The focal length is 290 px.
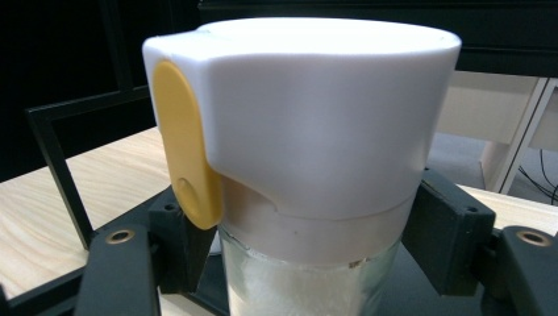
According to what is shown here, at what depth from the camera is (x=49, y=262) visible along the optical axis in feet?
0.84

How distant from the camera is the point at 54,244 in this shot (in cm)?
27.7

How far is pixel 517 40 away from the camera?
21.0 centimetres

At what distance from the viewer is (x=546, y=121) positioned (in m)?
1.22

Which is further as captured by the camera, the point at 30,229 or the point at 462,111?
the point at 462,111

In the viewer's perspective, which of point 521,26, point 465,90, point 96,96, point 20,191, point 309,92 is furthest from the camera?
point 465,90

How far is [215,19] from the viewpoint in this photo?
327 millimetres

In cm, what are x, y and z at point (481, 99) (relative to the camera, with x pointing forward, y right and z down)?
(130.8, 93.3, -27.0)

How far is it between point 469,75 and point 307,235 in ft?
5.12

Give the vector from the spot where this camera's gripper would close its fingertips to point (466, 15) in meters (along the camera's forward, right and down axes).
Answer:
(0.106, 0.136, -0.116)

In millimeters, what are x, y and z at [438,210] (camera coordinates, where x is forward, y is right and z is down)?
(73, 41, 13)

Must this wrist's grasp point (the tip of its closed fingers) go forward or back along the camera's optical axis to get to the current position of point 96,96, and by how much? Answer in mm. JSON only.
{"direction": "forward", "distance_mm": 134}

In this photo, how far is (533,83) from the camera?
3.935ft

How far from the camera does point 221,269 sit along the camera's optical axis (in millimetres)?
243

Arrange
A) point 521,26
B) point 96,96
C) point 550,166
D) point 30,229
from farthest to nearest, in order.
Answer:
point 550,166, point 30,229, point 96,96, point 521,26

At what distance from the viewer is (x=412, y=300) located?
21.7 cm

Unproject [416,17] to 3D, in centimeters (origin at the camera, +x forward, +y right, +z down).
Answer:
(23.4, 11.4, -11.6)

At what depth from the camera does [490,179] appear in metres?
1.56

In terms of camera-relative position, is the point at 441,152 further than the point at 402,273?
Yes

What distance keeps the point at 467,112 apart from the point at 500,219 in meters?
1.24

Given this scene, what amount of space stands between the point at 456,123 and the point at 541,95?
0.32 metres

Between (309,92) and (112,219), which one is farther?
(112,219)

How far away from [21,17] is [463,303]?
1.09 metres

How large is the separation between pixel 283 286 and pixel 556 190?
210.7 centimetres

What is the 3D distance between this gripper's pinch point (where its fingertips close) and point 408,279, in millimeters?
181

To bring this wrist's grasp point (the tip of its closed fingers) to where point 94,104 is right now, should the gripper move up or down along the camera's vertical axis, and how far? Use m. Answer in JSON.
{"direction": "up", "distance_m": 0.052}

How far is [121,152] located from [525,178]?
209.3 cm
